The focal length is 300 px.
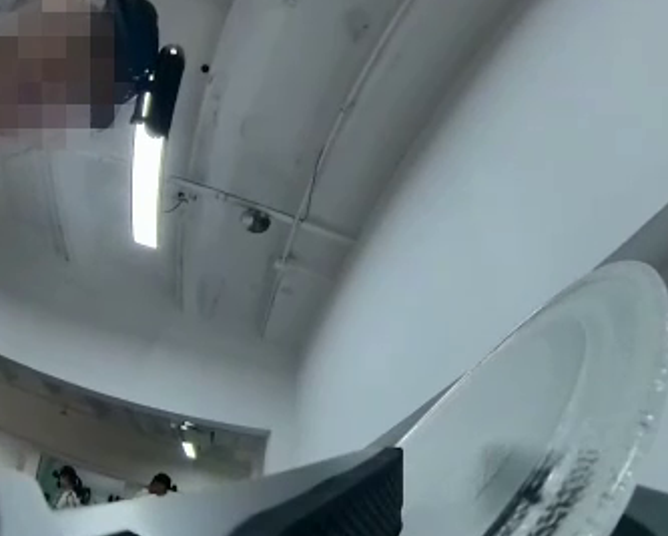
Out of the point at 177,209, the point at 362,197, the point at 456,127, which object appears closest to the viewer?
the point at 456,127

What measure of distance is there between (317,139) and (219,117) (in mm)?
696

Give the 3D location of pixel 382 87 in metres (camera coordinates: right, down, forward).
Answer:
(0.220, -1.070, 1.703)

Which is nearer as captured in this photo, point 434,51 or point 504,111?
point 504,111

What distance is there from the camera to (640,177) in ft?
1.183

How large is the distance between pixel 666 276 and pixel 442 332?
621 mm

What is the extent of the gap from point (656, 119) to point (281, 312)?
302.5 centimetres

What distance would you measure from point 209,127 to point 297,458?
8.232 ft

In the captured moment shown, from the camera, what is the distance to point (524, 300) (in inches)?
22.30

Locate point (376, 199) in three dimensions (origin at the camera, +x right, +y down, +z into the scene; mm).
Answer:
(284, -491, 2182)

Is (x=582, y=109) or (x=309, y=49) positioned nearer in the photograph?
(x=582, y=109)

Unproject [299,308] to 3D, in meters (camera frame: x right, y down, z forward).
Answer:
(-0.332, 0.377, 3.003)

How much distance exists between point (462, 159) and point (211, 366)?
2.893 m

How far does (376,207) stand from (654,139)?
1.833m

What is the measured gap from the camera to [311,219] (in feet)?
7.698

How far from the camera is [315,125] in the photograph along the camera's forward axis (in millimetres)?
2076

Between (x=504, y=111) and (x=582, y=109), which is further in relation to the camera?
(x=504, y=111)

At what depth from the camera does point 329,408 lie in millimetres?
1725

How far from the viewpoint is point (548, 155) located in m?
0.636

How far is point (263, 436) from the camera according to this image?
2854 mm

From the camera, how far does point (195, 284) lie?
122.10 inches

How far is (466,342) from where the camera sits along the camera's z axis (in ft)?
2.357

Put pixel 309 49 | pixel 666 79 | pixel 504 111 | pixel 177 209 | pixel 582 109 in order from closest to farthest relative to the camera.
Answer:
pixel 666 79, pixel 582 109, pixel 504 111, pixel 309 49, pixel 177 209
